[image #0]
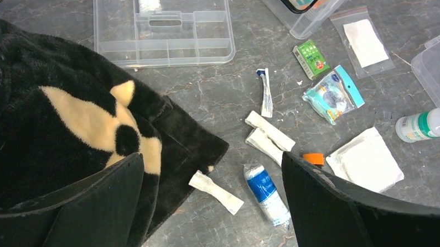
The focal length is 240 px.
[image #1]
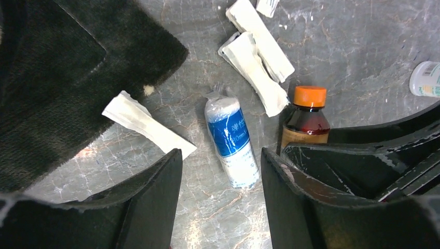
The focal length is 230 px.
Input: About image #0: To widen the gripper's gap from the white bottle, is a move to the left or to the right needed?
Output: left
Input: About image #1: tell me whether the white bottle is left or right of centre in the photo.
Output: right
